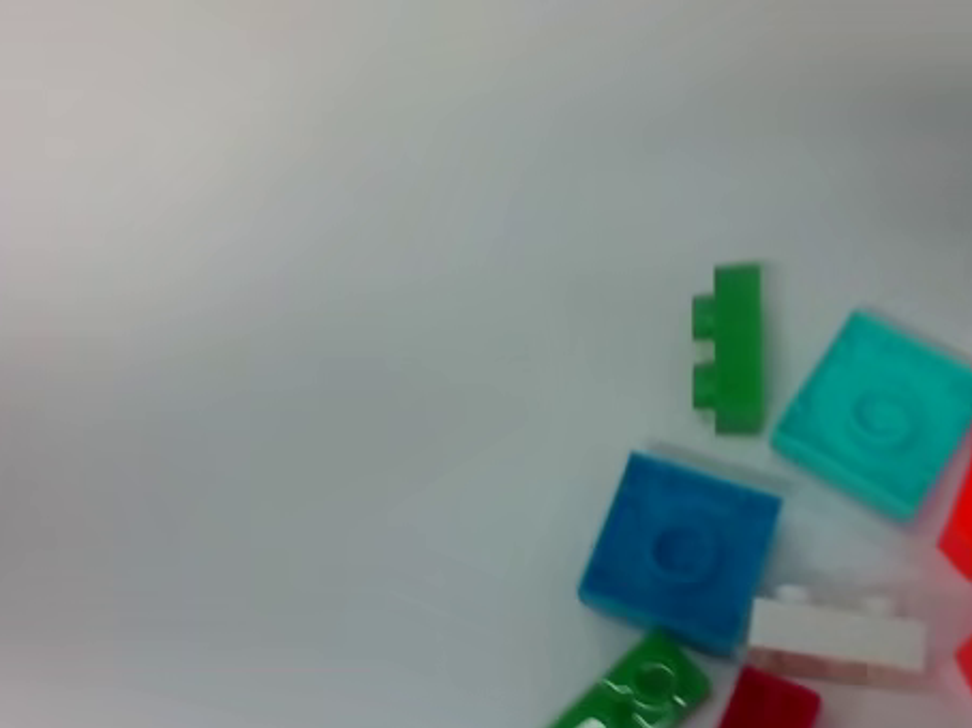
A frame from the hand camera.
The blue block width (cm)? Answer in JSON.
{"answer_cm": 3.2}
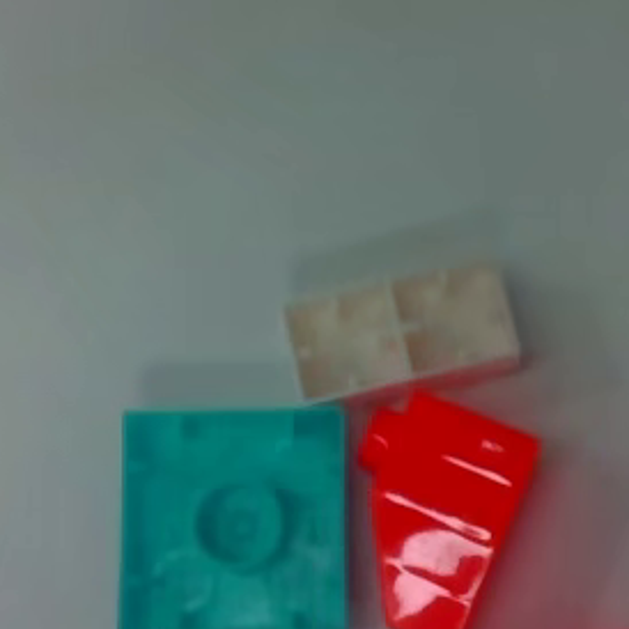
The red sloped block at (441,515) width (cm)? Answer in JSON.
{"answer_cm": 1.9}
